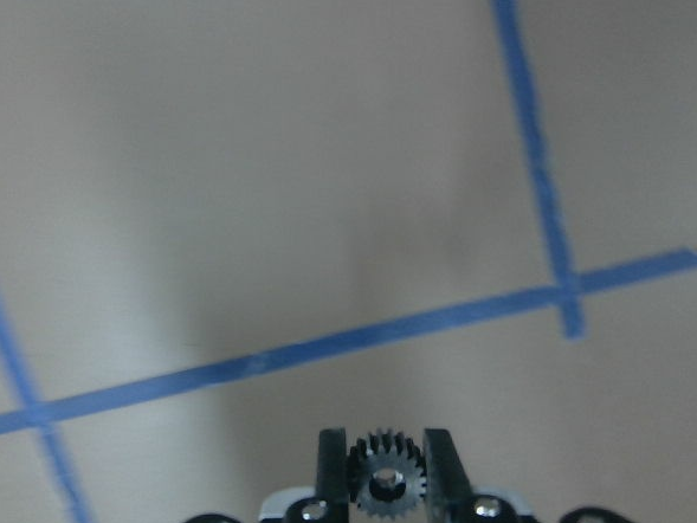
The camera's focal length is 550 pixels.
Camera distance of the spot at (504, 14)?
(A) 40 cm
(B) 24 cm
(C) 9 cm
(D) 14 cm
B
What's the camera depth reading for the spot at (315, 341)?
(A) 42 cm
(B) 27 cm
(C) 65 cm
B
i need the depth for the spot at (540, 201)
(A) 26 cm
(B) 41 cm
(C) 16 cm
A
